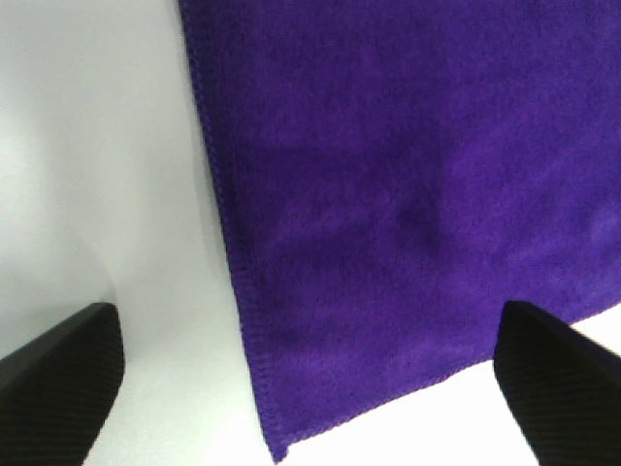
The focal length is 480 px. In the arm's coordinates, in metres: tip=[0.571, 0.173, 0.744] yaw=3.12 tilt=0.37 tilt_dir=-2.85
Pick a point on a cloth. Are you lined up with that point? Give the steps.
Cloth: pixel (414, 159)
Where the gripper would land: (283, 304)
Error right in the picture: about 0.042 m
Error up in the picture: about 0.041 m
Picture right, in the arm's axes = (cos(yaw), sin(yaw)) = (cos(3.12), sin(3.12)) = (-1.000, 0.022)
Picture up, in the arm's axes = (-sin(yaw), cos(yaw)) = (-0.022, -1.000)
Move = error right * picture right + error up * picture up = 0.042 * (-1.000, 0.022) + 0.041 * (-0.022, -1.000) = (-0.043, -0.040) m
New position = tip + move = (0.571, 0.173) + (-0.043, -0.040) = (0.528, 0.133) m
Distance to move = sqrt((-0.043)^2 + (-0.040)^2) = 0.059 m
Lined up (within 0.02 m)? 0.059 >= 0.02, so no
